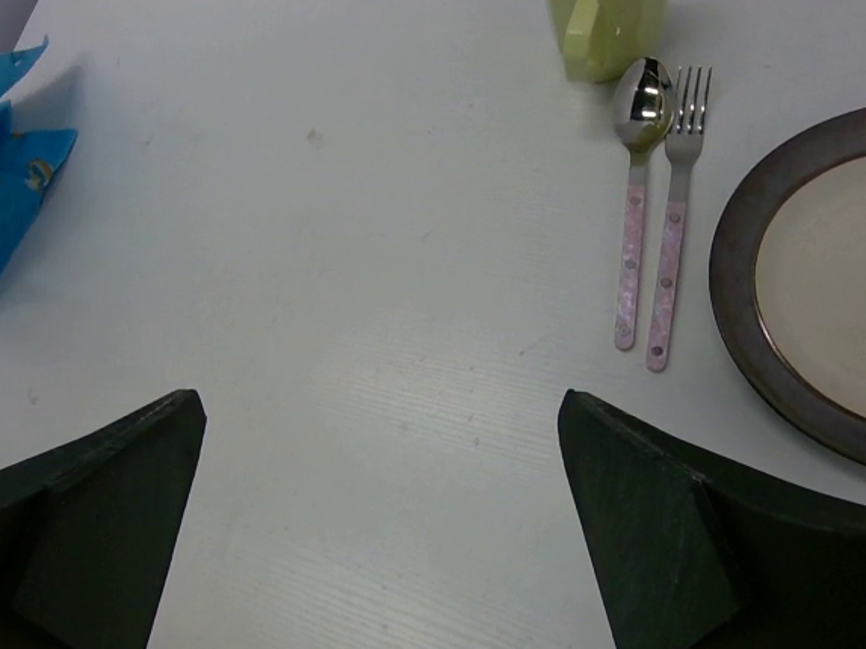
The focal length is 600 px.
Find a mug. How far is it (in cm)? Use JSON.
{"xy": [609, 0], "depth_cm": 36.3}
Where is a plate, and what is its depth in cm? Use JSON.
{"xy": [786, 273], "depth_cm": 36.2}
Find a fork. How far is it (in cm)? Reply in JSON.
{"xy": [686, 138], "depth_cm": 41.1}
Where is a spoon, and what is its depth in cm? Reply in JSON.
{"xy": [646, 93], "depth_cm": 41.1}
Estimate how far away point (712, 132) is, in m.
0.410
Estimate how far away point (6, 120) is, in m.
0.681
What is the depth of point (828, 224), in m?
0.367
